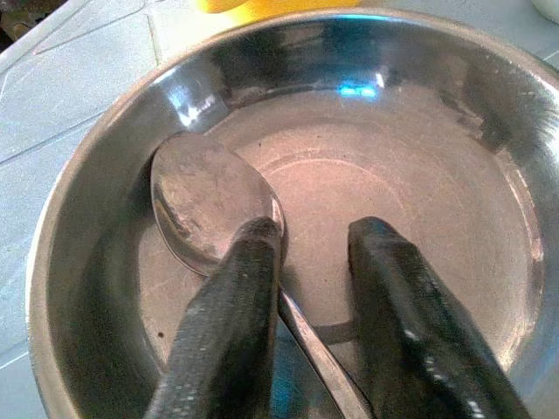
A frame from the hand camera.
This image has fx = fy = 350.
Prompt: is point (224, 126) behind the spoon at (210, 204) depth-wise
Reply YES or NO.
Response: YES

Prompt: How far is point (366, 92) from me, looking through this camera? Roughly is fine. Use a full sentence.
Response: From where the picture was taken, point (366, 92) is about 146 mm away.

Prompt: Estimate how far the spoon at (210, 204) lies from point (510, 94) in the physical scene. Roughly is fine. Use a full sentence.
Response: distance from point (510, 94) to the spoon at (210, 204) is roughly 108 mm

Prompt: Could you check which is nearer to the camera, point (141, 243) or point (292, 314)? Use a full sentence.
Response: Between point (141, 243) and point (292, 314), the lens is nearest to point (292, 314).

Prompt: How far away from the viewer does point (510, 94) sit? Roughly is fine. Use a full sentence.
Response: As far as I can tell, point (510, 94) is 117 mm from the camera.

Prompt: how far away is point (514, 17) from the camera in this shot
Roughly is fine. Use a full sentence.
Response: The camera is separated from point (514, 17) by 179 mm.

